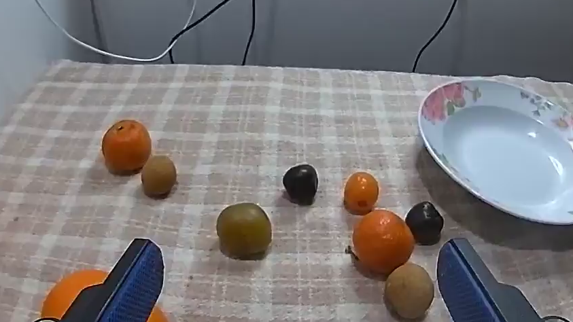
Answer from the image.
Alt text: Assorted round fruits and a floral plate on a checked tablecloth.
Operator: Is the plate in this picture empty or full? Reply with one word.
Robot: Empty
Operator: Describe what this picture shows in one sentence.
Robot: A gripper's two blue fingers reach over a table with a beige and white checked cloth, where orange, brown, green and dark round fruits are scattered near a white plate with a pink floral pattern.
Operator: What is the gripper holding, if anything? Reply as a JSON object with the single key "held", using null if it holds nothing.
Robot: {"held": null}
Operator: I'd like the distance from the camera to the greenish-brown round fruit at (x=245, y=229). Measure in cm. Format: JSON
Robot: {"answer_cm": 24.2}
